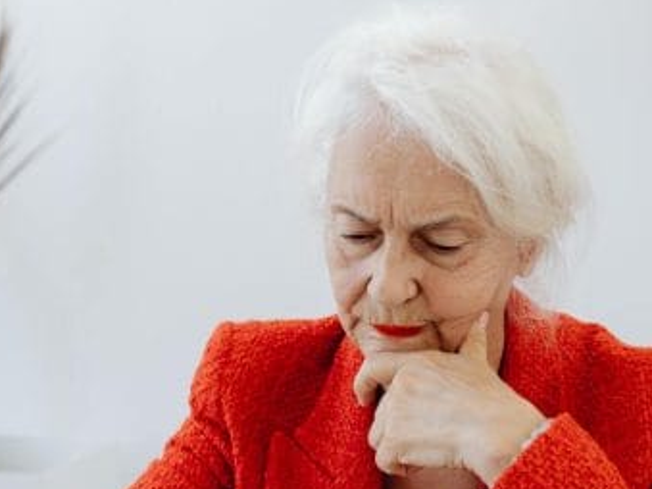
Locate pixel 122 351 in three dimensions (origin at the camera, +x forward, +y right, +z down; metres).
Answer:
(2.73, -0.32, 0.17)

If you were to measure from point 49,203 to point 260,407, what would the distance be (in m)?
1.30

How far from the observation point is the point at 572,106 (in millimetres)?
2469

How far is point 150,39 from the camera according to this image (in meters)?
2.67

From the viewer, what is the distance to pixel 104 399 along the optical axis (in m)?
2.74

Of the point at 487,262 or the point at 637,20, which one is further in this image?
the point at 637,20

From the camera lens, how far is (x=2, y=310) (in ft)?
9.15

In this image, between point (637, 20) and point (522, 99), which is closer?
point (522, 99)

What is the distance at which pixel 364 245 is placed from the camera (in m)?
1.37

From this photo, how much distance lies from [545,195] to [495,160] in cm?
7

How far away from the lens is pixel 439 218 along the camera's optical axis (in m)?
1.33

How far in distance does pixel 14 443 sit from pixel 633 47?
45.0 inches

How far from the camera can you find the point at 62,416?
2769 mm

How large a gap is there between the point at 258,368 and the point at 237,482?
0.34 feet

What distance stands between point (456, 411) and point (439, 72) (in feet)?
0.86

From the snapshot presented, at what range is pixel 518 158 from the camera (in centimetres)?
133

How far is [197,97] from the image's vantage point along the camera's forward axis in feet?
8.71

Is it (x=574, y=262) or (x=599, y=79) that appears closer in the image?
(x=574, y=262)

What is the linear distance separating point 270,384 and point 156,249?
1204mm

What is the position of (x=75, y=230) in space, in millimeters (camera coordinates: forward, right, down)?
(2728, -392, -23)

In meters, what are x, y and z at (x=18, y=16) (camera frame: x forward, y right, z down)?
(2.73, -0.48, -0.36)
